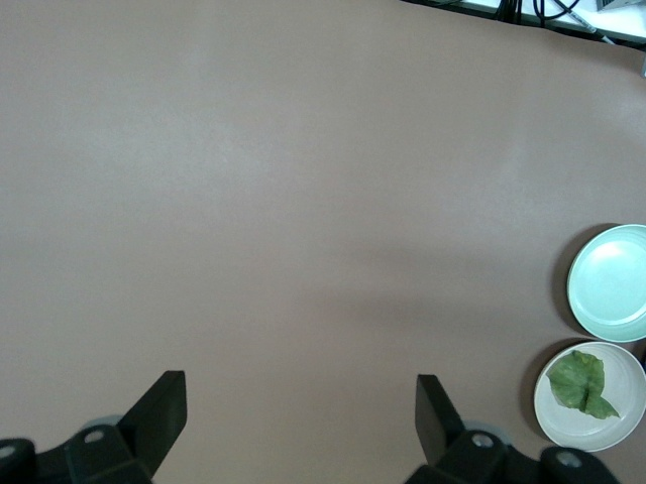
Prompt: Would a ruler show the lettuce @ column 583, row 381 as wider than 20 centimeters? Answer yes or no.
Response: no

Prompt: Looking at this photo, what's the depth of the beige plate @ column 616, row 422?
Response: 68.3 centimeters

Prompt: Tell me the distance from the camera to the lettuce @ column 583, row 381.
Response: 66.6 centimeters

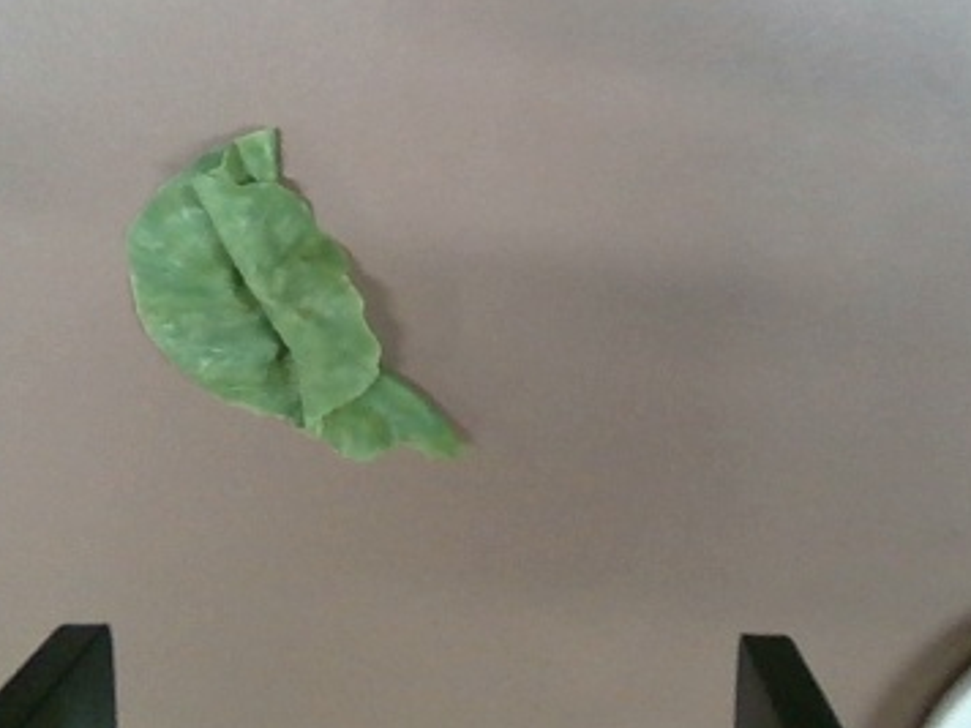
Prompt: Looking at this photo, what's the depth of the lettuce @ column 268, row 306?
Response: 39.4 centimeters

